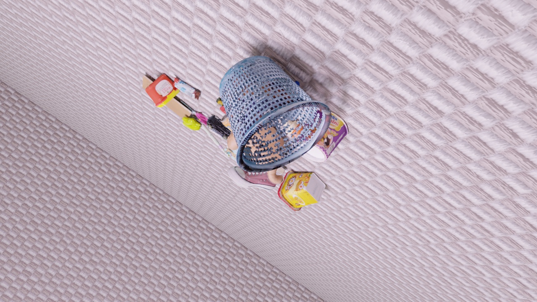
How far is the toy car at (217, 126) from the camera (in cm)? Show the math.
Edges: (207, 118), (230, 134)
Physical size parallel to the image plane ≈ 9.4 cm
Apparent size = sqrt((230 - 207)^2 + (134 - 118)^2) = 28 px
Focal length ≈ 380 px
Distance = focal length * physical size / apparent size = 380 * 9.4 / 28 = 127.6 cm
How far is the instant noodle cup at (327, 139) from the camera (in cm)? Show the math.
Edges: (341, 118), (312, 161)
Physical size parallel to the image plane ≈ 13.0 cm
Apparent size = sqrt((341 - 312)^2 + (161 - 118)^2) = 52 px
Distance = focal length * physical size / apparent size = 380 * 13.0 / 52 = 95.0 cm
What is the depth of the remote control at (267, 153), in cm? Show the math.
Edges: (243, 149), (286, 155)
Physical size parallel to the image plane ≈ 13.6 cm
Apparent size = sqrt((286 - 243)^2 + (155 - 149)^2) = 43 px
Distance = focal length * physical size / apparent size = 380 * 13.6 / 43 = 120.2 cm
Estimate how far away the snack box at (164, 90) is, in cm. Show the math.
Edges: (151, 99), (173, 80)
Physical size parallel to the image plane ≈ 9.4 cm
Apparent size = sqrt((173 - 151)^2 + (99 - 80)^2) = 29 px
Distance = focal length * physical size / apparent size = 380 * 9.4 / 29 = 123.2 cm
